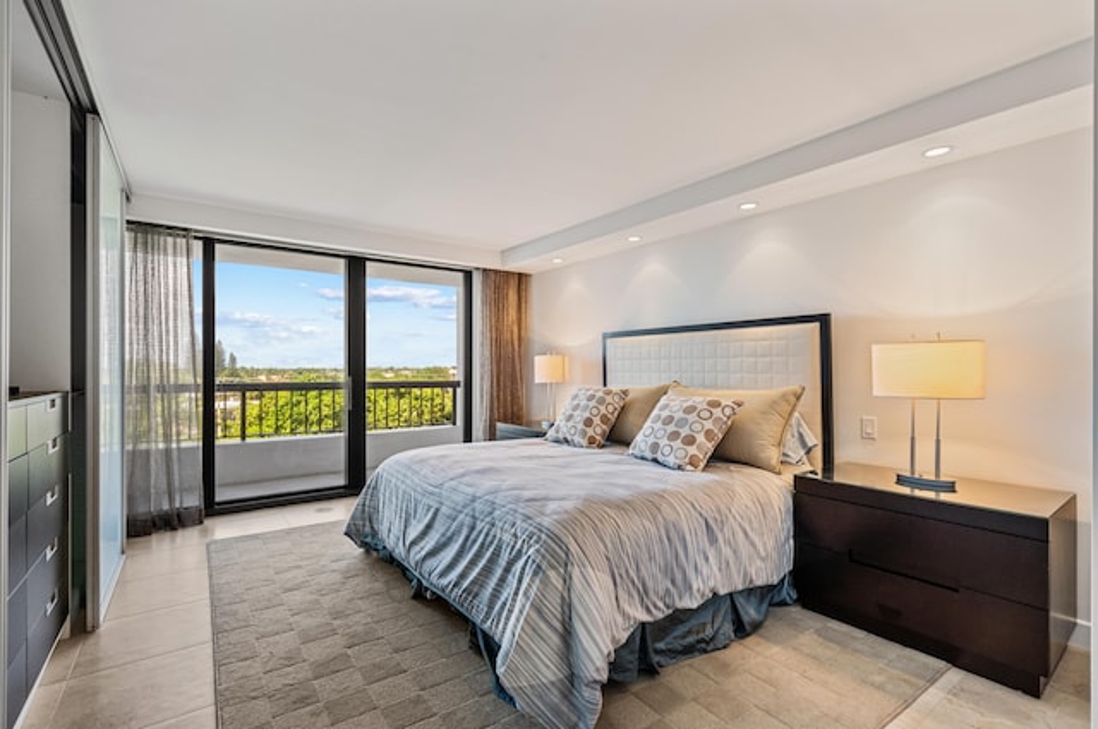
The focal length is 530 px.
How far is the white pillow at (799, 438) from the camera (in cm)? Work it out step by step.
Endpoints: (799, 412), (786, 464)
Physical size ≈ 32.4 cm
Size in the image = √((799 - 786)² + (464 - 412)²) = 54 px
Depth = focal length · physical size / size in the image = 530 · 32.4 / 54 = 318.0 cm
